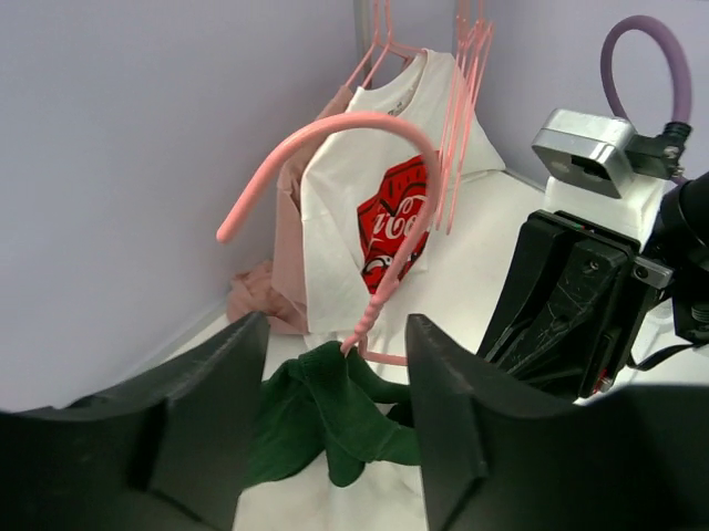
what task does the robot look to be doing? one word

hanging

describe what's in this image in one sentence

A robot gripper's fingers are in the foreground near a pink hanger with a dark green garment, while another gripper with a camera on it is at the right and more clothes and pink hangers are behind.

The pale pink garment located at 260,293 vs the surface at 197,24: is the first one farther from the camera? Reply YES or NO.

YES

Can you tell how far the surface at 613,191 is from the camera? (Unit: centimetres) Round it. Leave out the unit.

22

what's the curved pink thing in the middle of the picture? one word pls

hanger

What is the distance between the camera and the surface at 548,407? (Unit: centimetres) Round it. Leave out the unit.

7

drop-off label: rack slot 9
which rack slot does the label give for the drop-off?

rack slot 9

